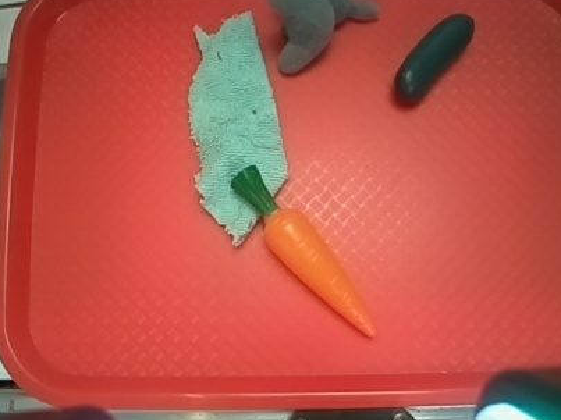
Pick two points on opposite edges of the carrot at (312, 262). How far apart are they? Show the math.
Real size ~ 12.8 cm
Edges: (238, 173), (373, 335)
Size in the image = sqrt((373 - 238)**2 + (335 - 173)**2) = 211 px
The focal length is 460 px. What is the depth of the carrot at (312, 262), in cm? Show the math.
Distance from the camera = focal length * real size / size in the image = 460 * 12.8 / 211 = 27.9 cm
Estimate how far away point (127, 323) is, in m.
0.288
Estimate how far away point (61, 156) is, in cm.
29.6
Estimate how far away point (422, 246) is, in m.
0.298
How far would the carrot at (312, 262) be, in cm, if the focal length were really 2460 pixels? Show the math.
Distance from the camera = focal length * real size / size in the image = 2460 * 12.8 / 211 = 149.2 cm
